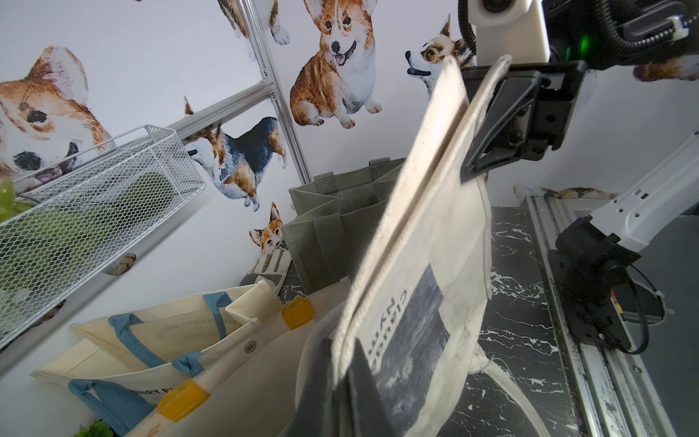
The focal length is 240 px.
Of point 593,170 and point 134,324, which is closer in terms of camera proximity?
point 134,324

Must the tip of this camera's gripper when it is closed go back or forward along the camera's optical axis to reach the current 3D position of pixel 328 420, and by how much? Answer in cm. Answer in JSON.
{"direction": "back", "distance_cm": 3.8}

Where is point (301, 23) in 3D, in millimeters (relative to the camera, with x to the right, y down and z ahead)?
(-112, -493, 681)

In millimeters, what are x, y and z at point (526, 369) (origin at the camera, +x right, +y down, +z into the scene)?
(307, 244, 406)

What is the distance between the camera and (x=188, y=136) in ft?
1.888

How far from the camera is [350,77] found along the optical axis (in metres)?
0.714

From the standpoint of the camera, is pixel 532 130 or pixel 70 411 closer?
pixel 532 130

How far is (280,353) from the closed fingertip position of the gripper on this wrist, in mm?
281

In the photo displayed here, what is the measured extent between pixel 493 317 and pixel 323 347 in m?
0.528

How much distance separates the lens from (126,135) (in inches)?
18.32

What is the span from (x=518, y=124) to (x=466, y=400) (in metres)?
0.404

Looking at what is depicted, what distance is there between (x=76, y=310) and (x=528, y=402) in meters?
0.742

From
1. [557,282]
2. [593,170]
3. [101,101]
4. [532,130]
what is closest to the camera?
[532,130]

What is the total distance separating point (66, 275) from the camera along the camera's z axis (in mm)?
311

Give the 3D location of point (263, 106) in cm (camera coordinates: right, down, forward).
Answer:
(-25.1, -32.1, 78.5)

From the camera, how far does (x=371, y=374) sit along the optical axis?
0.243ft

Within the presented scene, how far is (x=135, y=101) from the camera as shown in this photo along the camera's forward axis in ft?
1.575

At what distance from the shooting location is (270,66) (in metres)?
0.771

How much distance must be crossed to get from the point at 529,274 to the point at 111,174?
78.2 cm

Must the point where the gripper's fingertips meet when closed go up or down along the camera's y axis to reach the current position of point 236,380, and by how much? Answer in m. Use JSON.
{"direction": "down", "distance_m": 0.145}

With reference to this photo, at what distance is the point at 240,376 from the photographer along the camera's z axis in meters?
0.307

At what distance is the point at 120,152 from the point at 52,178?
0.312ft

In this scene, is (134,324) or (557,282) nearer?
(134,324)

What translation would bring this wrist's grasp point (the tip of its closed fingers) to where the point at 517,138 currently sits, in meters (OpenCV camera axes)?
(0.150, -0.110, 0.113)

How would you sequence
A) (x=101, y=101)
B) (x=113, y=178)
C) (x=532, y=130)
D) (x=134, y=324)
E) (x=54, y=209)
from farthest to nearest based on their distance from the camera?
(x=101, y=101), (x=134, y=324), (x=113, y=178), (x=54, y=209), (x=532, y=130)

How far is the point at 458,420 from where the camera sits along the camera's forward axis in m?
0.378

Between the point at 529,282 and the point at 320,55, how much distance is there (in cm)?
75.5
